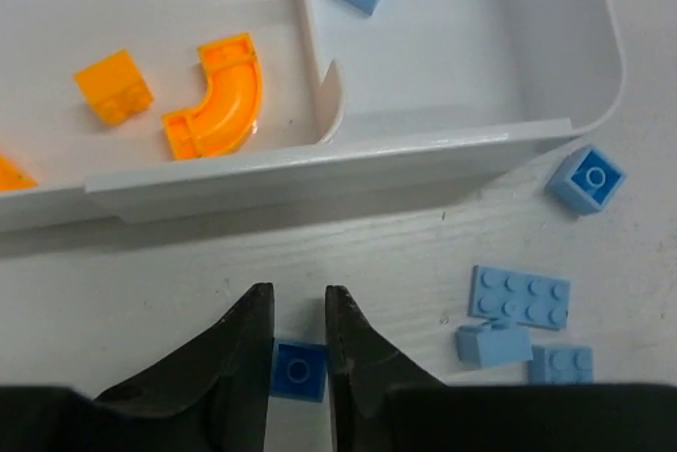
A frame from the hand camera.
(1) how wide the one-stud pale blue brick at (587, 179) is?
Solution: 0.7 in
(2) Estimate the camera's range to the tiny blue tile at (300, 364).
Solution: 6.0 in
